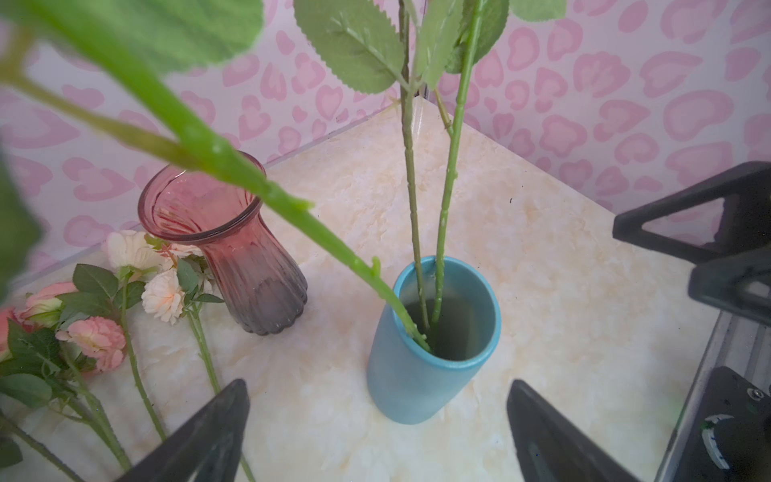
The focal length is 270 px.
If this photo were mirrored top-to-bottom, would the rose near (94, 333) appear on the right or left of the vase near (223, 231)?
left
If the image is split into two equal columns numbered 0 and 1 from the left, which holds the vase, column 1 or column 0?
column 0
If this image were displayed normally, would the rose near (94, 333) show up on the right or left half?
left
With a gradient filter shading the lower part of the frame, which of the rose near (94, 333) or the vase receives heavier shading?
the rose
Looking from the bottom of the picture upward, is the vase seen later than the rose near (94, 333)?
yes
